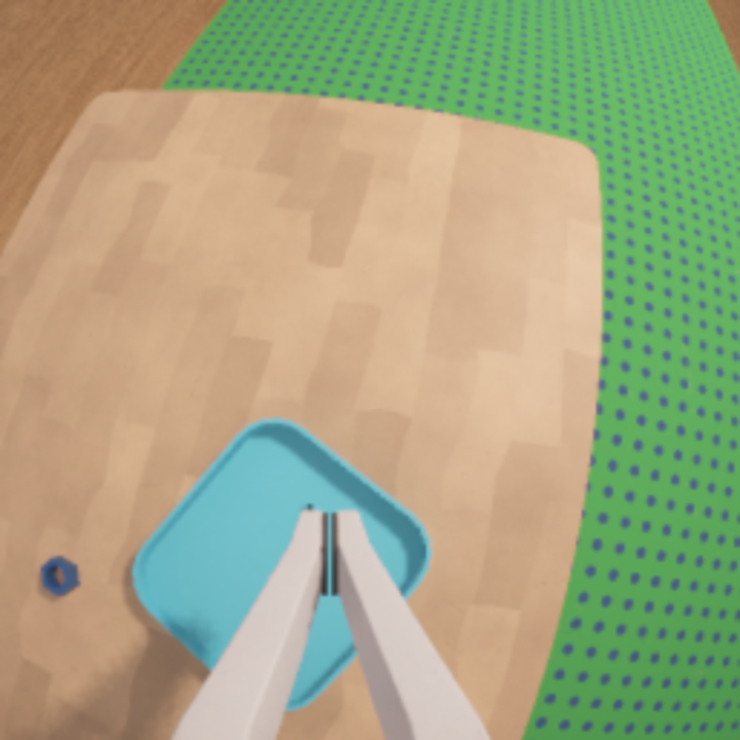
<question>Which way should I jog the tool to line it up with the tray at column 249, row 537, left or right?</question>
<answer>Left.</answer>
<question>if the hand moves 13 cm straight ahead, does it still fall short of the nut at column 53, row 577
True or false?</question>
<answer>False.</answer>
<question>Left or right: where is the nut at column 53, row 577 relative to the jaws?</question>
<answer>Left.</answer>
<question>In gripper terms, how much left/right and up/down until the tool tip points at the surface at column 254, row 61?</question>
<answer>Left by 5.8 cm, then up by 25.9 cm.</answer>
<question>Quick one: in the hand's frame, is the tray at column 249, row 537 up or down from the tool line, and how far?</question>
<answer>Down by 4.3 cm.</answer>
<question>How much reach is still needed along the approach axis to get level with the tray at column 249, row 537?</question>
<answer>7.6 cm.</answer>
